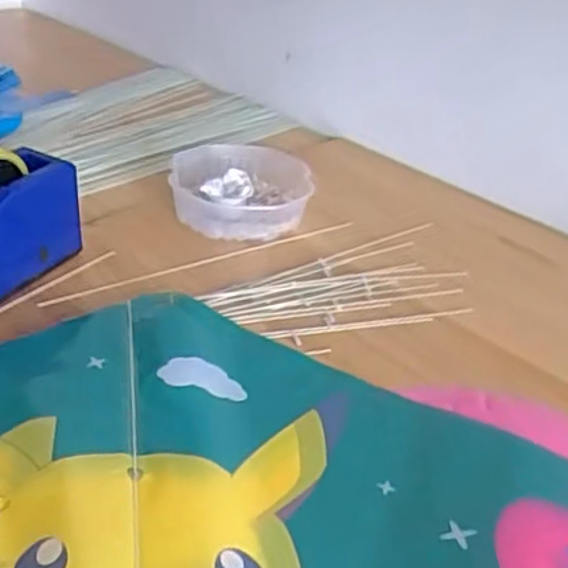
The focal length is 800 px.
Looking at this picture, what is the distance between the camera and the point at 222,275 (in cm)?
77.2

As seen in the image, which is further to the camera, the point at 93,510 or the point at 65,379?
the point at 65,379

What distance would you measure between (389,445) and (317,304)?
0.630ft

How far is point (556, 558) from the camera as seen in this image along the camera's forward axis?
1.695 feet

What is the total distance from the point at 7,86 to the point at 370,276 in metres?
0.695

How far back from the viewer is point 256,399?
622mm

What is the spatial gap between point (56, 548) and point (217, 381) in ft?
0.645

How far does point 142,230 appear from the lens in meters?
0.841

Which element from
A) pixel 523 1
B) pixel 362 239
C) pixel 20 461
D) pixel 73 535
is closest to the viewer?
pixel 73 535

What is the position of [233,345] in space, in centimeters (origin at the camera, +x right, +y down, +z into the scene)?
(-4.3, 5.1, 66.2)

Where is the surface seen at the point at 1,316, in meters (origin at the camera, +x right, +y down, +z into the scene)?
(-0.245, 0.028, 0.678)

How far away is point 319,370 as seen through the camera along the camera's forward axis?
2.172 feet

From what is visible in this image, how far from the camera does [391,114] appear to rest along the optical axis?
1.248m

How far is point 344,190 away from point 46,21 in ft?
2.666

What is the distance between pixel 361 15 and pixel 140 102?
1.090 ft

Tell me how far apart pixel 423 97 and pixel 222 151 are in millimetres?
401

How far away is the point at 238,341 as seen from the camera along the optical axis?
26.45 inches

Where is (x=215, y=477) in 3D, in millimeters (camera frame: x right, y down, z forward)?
(-46, 129, 529)

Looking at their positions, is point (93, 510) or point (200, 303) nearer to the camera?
point (93, 510)

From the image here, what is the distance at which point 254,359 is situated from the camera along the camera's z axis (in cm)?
65.5

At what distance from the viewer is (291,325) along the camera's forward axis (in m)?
0.711

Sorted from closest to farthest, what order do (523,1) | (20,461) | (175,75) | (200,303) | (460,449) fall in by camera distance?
1. (20,461)
2. (460,449)
3. (200,303)
4. (523,1)
5. (175,75)

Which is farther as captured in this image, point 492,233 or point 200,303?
point 492,233
